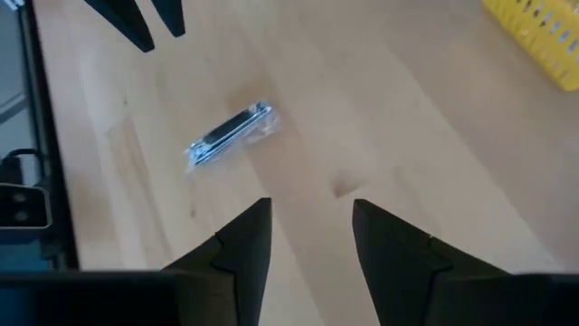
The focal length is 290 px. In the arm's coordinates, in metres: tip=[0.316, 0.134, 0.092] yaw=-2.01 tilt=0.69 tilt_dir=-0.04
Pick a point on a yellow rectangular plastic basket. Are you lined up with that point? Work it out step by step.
Yellow rectangular plastic basket: pixel (539, 21)
Spot straight below the gripper: (349, 226)
Error right in the image ≈ 0.120 m
Error up in the image ≈ 0.115 m
Image right, in the arm's axes = (cos(yaw), sin(yaw)) = (cos(-2.01), sin(-2.01)) = (-0.425, -0.905)
Image up, in the arm's axes = (-sin(yaw), cos(yaw)) = (0.905, -0.425)
Move = error right × image right + error up × image up = 0.120 × (-0.425, -0.905) + 0.115 × (0.905, -0.425) = (0.053, -0.157) m
Target = tip + move = (0.316, 0.134) + (0.053, -0.157) = (0.369, -0.023) m
Length of the move = √(0.053² + (-0.157)²) = 0.166 m
Lined up (within 0.02 m)? 0.166 ≥ 0.02, so no
